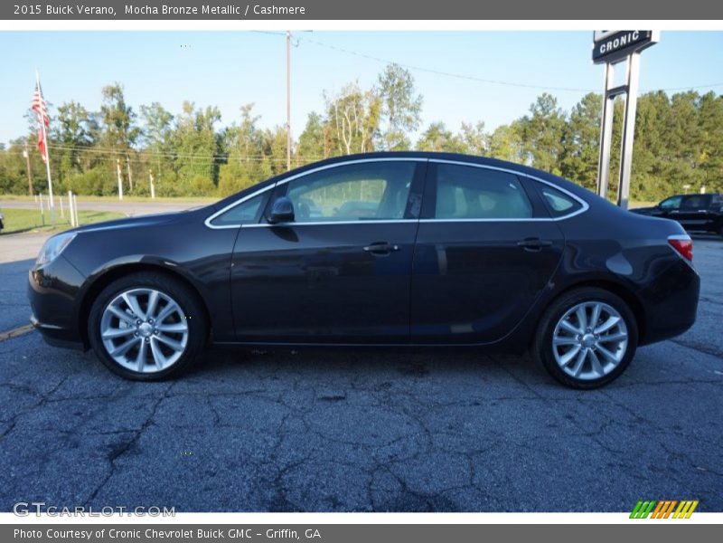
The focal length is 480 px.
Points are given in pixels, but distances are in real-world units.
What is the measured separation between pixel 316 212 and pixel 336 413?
4.38 feet

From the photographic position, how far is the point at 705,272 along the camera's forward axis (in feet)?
29.8

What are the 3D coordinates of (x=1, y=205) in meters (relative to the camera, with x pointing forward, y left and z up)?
(34.25, 25.58, 4.65)

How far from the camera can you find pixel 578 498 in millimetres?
2113

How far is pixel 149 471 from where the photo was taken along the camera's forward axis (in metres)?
2.25

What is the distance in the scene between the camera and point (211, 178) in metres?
60.2

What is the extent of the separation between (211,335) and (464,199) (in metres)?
1.99

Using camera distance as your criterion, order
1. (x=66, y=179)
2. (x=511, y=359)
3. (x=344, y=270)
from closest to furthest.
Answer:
1. (x=344, y=270)
2. (x=511, y=359)
3. (x=66, y=179)

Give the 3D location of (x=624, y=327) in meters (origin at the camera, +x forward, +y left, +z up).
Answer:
(3.33, -1.82, -0.38)

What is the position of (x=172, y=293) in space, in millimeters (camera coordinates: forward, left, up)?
(3240, 1272, -149)

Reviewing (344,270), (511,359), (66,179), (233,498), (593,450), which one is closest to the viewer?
(233,498)

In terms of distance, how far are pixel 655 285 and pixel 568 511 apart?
1967 millimetres

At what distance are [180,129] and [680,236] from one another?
222ft

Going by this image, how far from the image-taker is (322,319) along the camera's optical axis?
324 cm

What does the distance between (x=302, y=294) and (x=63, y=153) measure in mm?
71003

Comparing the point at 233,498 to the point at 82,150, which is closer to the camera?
the point at 233,498

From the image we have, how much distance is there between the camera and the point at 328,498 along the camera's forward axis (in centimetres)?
209

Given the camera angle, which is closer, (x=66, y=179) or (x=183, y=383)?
(x=183, y=383)

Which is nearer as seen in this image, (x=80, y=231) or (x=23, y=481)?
(x=23, y=481)

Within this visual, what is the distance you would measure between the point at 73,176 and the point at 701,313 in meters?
67.7

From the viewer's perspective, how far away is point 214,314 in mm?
3270

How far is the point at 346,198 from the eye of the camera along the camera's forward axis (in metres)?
3.38

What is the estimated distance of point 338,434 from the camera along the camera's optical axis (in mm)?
2637
